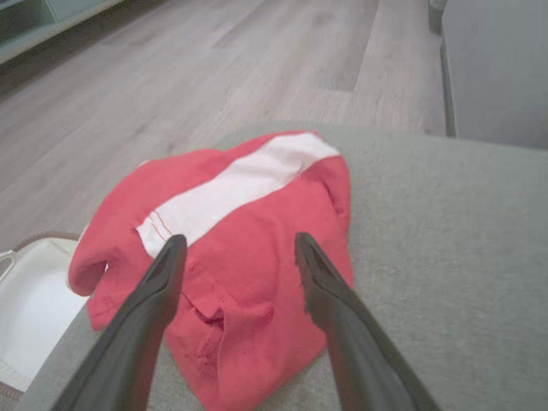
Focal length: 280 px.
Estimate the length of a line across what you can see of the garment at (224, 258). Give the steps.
Actual span ~ 17.5 cm
Endpoints: (166, 341), (315, 133)
Apparent span = sqrt((315 - 166)**2 + (341 - 133)**2) = 256 px
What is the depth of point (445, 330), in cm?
14.4
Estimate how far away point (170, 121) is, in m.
1.035
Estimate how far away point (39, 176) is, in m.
0.926
